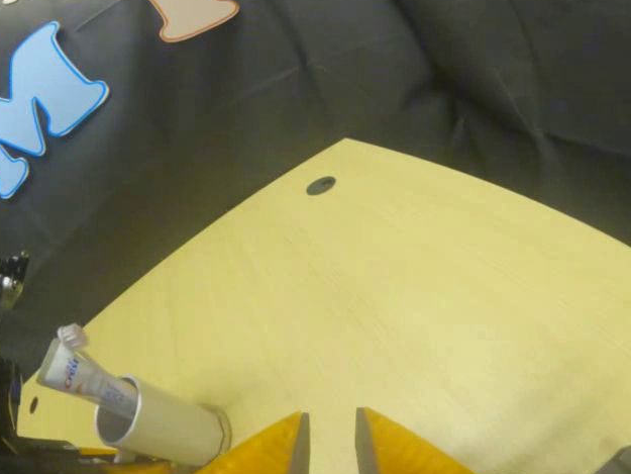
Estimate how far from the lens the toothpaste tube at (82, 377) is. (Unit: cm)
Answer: 16.3 cm
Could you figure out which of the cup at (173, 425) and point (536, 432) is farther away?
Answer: the cup at (173, 425)
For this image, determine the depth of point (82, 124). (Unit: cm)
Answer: 45.8 cm
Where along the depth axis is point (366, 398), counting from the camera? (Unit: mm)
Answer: 234 mm
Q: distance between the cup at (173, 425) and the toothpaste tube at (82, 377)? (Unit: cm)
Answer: 8.7 cm
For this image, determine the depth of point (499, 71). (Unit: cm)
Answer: 42.4 cm
